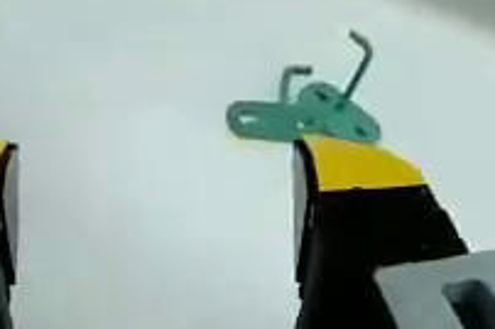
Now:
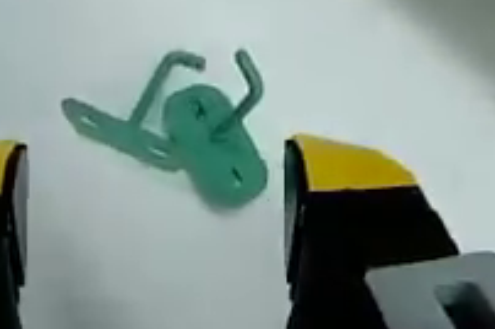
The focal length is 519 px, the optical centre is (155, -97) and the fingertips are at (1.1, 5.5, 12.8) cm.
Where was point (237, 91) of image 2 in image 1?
[347, 72]
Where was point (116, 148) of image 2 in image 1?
[266, 139]
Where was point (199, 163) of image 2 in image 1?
[334, 126]
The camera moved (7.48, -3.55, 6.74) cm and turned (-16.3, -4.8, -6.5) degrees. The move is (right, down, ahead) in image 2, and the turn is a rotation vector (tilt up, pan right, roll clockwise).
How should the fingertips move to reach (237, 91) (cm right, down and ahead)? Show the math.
Same point in image 1: (347, 72)
Lens distortion: too large to triangulate
Depth: about 17.2 cm
Right of the camera: about 2.9 cm
Down from the camera: about 6.6 cm
Offset = (right, down, depth) - fingertips = (2.9, 6.6, 17.2) - (1.1, 5.5, 12.8) = (1.8, 1.1, 4.4) cm
Between the fingers? no
